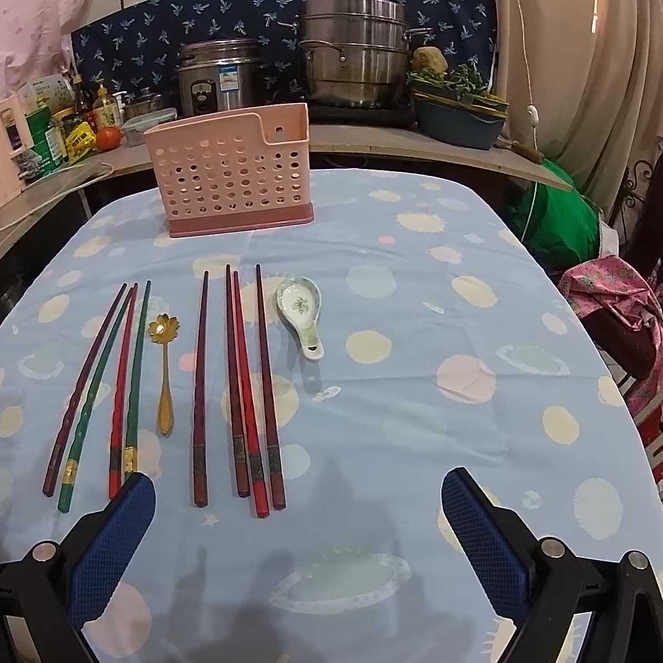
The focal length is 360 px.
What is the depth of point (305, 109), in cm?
32.6
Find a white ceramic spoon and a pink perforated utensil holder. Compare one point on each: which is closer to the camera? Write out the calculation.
White ceramic spoon: at (301, 313), depth ≈ 29.4 cm
Pink perforated utensil holder: at (236, 171), depth ≈ 34.5 cm
Depths: 29.4 < 34.5
Answer: white ceramic spoon
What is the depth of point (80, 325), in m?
0.312
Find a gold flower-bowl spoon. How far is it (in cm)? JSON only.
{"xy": [164, 370], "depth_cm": 26.7}
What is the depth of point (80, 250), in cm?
42.2
